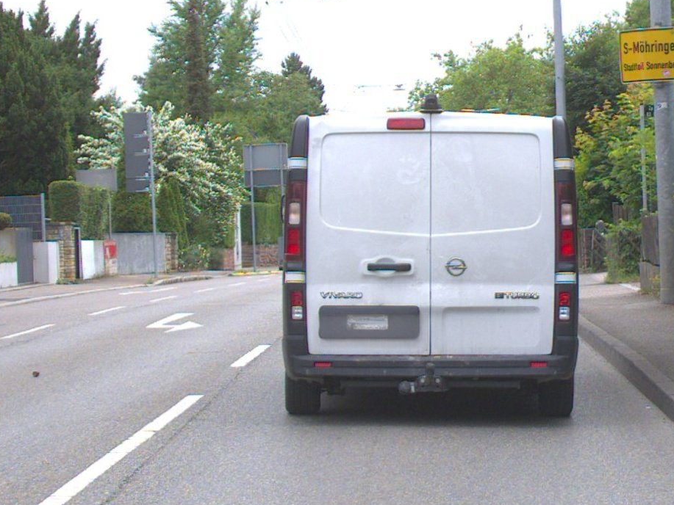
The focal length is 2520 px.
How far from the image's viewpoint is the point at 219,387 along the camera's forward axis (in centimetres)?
1866

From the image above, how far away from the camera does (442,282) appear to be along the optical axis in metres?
14.9

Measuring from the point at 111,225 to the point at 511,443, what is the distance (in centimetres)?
4929

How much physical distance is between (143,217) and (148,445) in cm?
6435

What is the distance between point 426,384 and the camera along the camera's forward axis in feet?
48.5

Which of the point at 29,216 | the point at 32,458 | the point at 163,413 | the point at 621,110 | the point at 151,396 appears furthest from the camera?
the point at 621,110

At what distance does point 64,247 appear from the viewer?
57.8 m

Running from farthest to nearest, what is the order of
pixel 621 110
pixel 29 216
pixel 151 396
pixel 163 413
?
pixel 621 110
pixel 29 216
pixel 151 396
pixel 163 413

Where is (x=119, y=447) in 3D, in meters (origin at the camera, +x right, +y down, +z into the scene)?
(-1.23, 1.10, 14.39)

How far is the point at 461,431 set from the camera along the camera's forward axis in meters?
15.4

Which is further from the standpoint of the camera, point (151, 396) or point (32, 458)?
point (151, 396)

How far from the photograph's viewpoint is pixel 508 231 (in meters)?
14.9

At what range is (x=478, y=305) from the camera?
14871mm

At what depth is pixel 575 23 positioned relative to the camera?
6119 cm

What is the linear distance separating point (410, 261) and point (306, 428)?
137cm

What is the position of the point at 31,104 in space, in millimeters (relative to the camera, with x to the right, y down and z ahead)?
(-7759, -3740, 64438)

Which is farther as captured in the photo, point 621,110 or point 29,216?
point 621,110

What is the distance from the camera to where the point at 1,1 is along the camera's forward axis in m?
65.1

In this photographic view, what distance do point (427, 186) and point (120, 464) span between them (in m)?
2.70

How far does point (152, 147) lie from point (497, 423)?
208ft

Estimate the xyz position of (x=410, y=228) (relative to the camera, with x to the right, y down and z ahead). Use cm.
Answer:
(43, -14, 1487)

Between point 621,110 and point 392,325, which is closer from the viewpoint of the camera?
point 392,325

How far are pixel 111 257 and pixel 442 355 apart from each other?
158 feet
